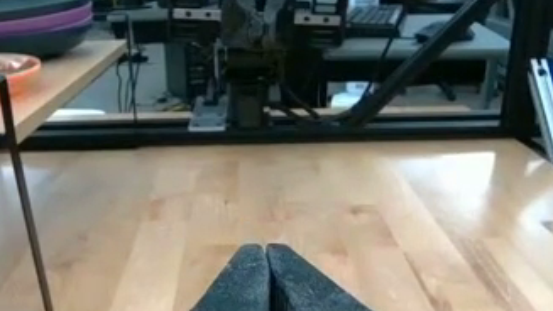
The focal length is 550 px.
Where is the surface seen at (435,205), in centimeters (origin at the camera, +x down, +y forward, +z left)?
(5.1, 56.8, -15.8)

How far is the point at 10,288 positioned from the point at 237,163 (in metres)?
0.329

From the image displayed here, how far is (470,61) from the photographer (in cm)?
105.6

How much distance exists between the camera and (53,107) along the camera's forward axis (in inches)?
15.73

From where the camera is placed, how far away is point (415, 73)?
0.741 meters

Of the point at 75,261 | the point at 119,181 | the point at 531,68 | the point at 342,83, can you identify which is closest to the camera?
the point at 75,261

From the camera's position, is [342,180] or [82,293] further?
[342,180]

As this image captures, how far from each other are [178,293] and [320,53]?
73.6 centimetres

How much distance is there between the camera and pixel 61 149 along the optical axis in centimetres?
73.3

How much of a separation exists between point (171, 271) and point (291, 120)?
1.320ft

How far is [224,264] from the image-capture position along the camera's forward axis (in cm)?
45.1

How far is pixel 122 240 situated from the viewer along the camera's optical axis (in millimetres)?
488

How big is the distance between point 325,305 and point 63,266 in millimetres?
416

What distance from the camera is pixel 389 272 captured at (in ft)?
1.450

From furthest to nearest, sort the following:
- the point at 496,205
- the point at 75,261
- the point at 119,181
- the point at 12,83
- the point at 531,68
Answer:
the point at 531,68 → the point at 119,181 → the point at 496,205 → the point at 75,261 → the point at 12,83

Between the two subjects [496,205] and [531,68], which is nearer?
[496,205]

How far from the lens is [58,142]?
29.02 inches

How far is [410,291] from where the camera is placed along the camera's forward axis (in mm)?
419

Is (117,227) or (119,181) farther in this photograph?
(119,181)

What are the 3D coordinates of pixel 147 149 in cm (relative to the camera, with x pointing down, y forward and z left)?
(-0.8, 73.2, 17.5)

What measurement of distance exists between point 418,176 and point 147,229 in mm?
316

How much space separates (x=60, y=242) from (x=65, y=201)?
97mm

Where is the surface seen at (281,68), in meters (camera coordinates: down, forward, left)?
(-0.116, 0.747, -0.005)
